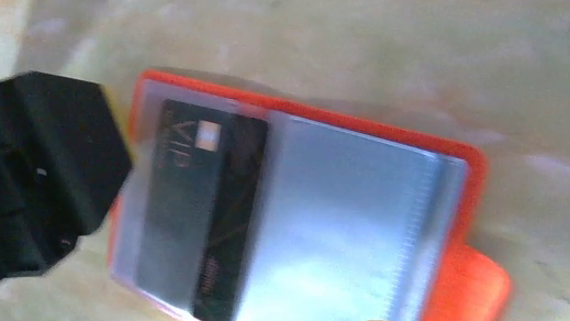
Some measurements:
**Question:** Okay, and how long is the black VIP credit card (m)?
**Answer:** 0.088 m.

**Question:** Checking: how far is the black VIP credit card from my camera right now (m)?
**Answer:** 0.175 m.

